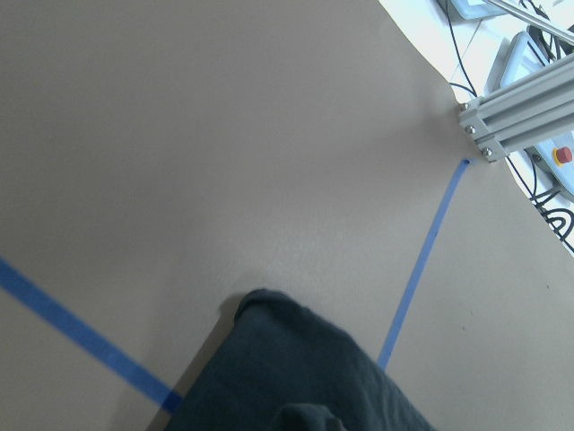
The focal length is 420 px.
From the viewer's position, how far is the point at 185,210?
26.1 centimetres

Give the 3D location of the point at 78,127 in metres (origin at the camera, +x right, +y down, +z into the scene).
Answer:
(-0.119, -0.052, 0.237)

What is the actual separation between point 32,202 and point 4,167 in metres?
0.022

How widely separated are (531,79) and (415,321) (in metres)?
0.255

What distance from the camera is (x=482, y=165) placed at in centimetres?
46.1

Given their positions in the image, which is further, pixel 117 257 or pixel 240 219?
pixel 240 219

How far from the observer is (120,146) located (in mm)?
248

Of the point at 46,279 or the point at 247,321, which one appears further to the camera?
the point at 247,321

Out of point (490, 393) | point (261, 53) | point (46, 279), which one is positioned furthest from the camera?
point (490, 393)

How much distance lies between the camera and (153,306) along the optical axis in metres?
0.237

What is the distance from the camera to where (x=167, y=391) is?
0.758ft

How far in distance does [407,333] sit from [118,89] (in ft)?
0.906

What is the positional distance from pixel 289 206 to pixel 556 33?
30.58 inches

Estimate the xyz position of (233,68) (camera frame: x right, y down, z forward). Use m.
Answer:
(-0.039, -0.109, 0.306)

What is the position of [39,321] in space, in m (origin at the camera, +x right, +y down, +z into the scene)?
(-0.123, 0.051, 0.205)

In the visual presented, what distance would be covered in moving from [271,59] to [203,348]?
22.1 cm

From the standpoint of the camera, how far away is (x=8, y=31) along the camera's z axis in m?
0.228

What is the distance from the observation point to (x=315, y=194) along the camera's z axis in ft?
1.054

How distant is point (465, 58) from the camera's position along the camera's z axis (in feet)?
2.321

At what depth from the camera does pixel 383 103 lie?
15.44 inches

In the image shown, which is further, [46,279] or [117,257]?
[117,257]

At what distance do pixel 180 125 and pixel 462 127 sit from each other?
316mm

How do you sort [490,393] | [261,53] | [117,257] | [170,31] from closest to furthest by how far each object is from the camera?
[117,257], [170,31], [261,53], [490,393]
